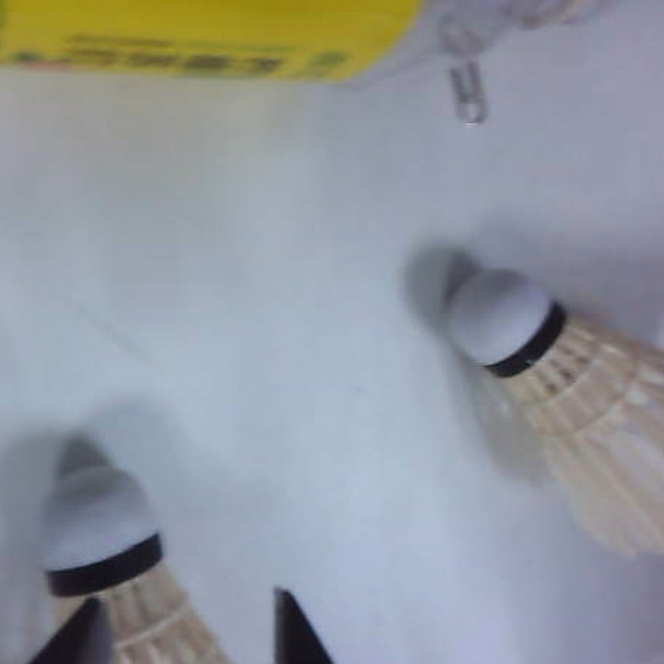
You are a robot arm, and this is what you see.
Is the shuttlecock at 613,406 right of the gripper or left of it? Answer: right
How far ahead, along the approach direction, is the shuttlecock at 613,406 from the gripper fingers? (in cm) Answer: approx. 8.2 centimetres
